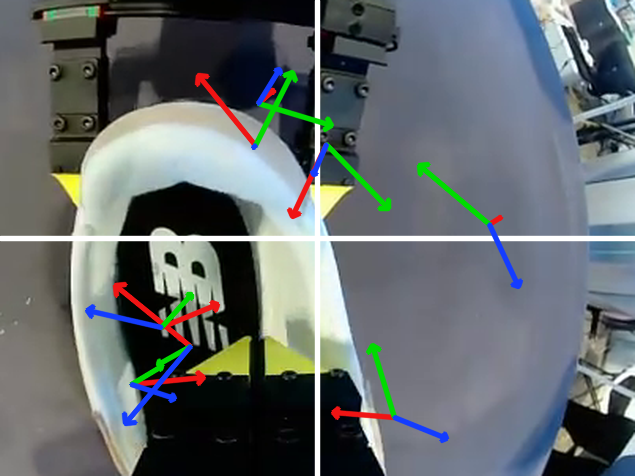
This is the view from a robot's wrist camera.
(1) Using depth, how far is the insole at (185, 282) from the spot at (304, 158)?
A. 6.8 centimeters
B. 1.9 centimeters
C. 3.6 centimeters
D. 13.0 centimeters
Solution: A. 6.8 centimeters
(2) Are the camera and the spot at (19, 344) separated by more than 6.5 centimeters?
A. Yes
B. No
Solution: A. Yes
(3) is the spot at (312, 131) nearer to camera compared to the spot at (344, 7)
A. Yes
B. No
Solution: B. No
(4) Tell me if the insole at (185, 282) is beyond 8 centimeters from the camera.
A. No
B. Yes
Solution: B. Yes
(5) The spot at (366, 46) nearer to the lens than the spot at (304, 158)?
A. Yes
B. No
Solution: A. Yes
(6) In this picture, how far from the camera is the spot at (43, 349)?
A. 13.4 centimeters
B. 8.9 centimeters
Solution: A. 13.4 centimeters
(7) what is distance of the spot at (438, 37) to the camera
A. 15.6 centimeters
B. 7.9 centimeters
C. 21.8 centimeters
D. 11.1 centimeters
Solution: C. 21.8 centimeters
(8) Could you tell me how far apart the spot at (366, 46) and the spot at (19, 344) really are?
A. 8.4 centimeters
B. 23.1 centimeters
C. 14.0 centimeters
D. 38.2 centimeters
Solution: B. 23.1 centimeters
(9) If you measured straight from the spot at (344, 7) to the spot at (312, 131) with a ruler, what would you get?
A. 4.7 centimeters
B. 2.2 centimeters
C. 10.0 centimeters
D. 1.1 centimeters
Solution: A. 4.7 centimeters
